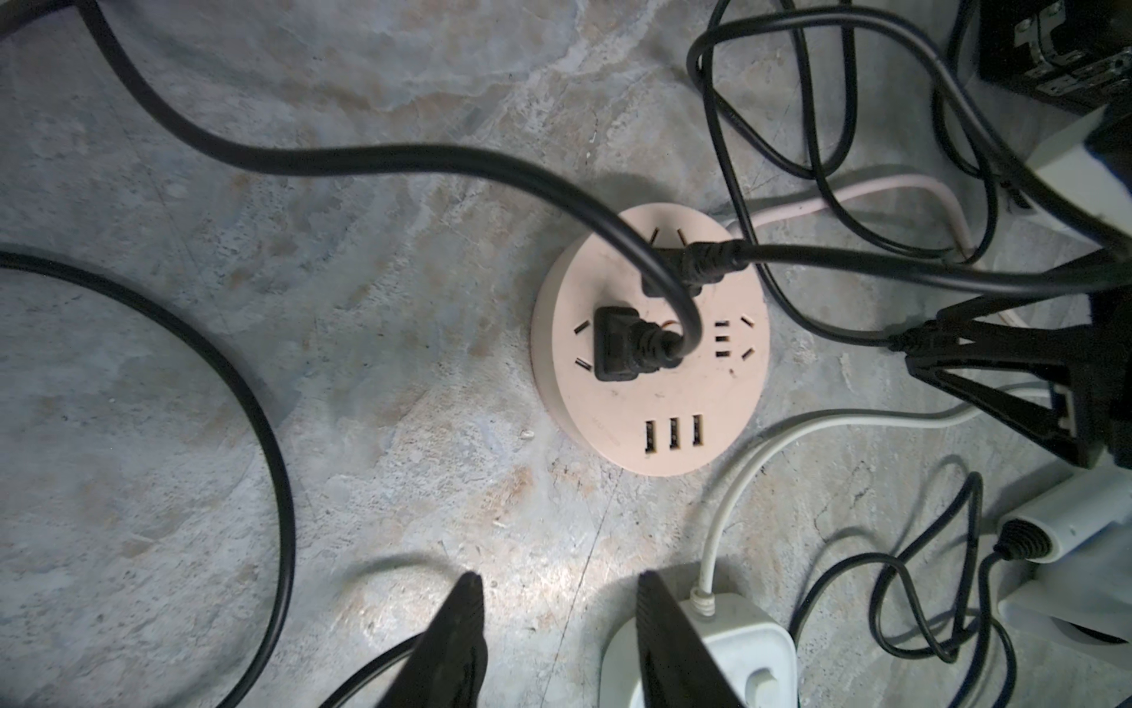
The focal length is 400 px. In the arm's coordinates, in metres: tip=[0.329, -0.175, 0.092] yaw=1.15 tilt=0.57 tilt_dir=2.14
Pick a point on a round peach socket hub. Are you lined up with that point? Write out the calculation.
Round peach socket hub: at (662, 421)
Going straight down, the gripper lands at: (495, 484)
Error right in the picture ≈ 0.065 m
Error up in the picture ≈ 0.026 m
Picture right, in the arm's axes = (cos(yaw), sin(yaw)) = (cos(1.15), sin(1.15)) = (0.408, 0.913)
Picture up, in the arm's axes = (-sin(yaw), cos(yaw)) = (-0.913, 0.408)
Move = error right × picture right + error up × picture up = 0.065 × (0.408, 0.913) + 0.026 × (-0.913, 0.408) = (0.003, 0.070) m
New position = tip + move = (0.329, -0.175) + (0.003, 0.070) = (0.332, -0.105) m
Distance to move = √(0.003² + 0.070²) = 0.070 m
Lined up (within 0.02 m)? 0.070 ≥ 0.02, so no
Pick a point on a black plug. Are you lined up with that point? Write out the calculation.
Black plug: at (634, 347)
Going straight down, the gripper lands at: (495, 484)
Error right in the picture ≈ 0.037 m
Error up in the picture ≈ 0.055 m
Picture right, in the arm's axes = (cos(yaw), sin(yaw)) = (cos(1.15), sin(1.15)) = (0.408, 0.913)
Picture up, in the arm's axes = (-sin(yaw), cos(yaw)) = (-0.913, 0.408)
Move = error right × picture right + error up × picture up = 0.037 × (0.408, 0.913) + 0.055 × (-0.913, 0.408) = (-0.035, 0.056) m
New position = tip + move = (0.329, -0.175) + (-0.035, 0.056) = (0.294, -0.119) m
Distance to move = √((-0.035)² + 0.056²) = 0.066 m
Lined up (within 0.02 m)? 0.066 ≥ 0.02, so no
